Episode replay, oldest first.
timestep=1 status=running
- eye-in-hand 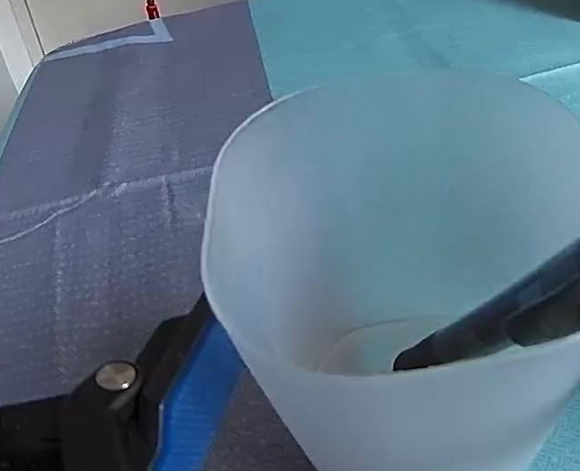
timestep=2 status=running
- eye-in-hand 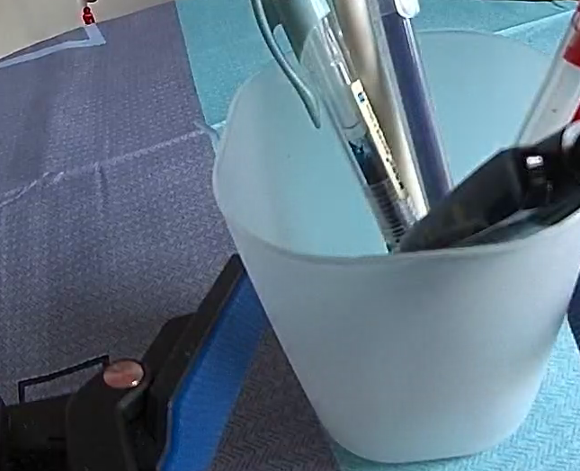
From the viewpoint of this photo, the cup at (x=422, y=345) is 9.2 centimeters away.
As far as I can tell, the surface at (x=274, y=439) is 15.6 centimeters from the camera.
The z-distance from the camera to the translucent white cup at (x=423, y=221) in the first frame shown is 13.0 centimeters.
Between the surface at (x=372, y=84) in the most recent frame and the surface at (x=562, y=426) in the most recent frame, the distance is 11.0 centimeters.
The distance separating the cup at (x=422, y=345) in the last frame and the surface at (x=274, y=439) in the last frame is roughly 8.1 centimeters.
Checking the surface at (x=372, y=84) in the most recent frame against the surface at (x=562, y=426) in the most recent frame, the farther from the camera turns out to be the surface at (x=562, y=426) in the most recent frame.
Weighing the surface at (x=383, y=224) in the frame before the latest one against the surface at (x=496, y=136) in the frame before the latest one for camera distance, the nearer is the surface at (x=496, y=136) in the frame before the latest one.
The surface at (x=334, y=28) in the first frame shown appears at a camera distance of 32.8 centimeters.
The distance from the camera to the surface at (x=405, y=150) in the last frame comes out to 10.9 centimeters.
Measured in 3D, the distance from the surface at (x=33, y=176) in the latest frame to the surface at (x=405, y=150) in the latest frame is 22.3 centimeters.
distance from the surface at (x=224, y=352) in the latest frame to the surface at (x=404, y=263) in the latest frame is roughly 4.2 centimeters
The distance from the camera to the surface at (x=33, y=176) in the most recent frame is 26.6 centimeters.
